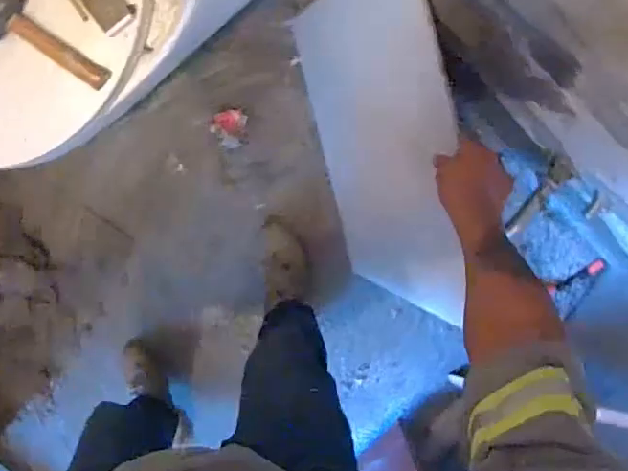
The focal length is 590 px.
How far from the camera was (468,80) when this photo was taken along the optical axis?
107.8cm

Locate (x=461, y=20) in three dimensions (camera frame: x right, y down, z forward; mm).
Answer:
(239, -332, 869)

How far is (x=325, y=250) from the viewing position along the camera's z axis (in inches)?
53.09

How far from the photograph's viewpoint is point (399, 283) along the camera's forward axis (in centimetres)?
105.0

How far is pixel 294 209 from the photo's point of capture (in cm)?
132.9

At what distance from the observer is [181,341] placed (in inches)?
53.61

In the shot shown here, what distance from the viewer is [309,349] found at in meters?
0.880

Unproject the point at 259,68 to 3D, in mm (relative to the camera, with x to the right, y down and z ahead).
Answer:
(-120, -370, 1273)

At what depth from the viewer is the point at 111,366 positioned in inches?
54.00

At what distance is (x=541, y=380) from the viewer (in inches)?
14.79

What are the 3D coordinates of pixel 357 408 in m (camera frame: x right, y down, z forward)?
(0.112, 0.441, 1.449)

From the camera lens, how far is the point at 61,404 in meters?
1.413
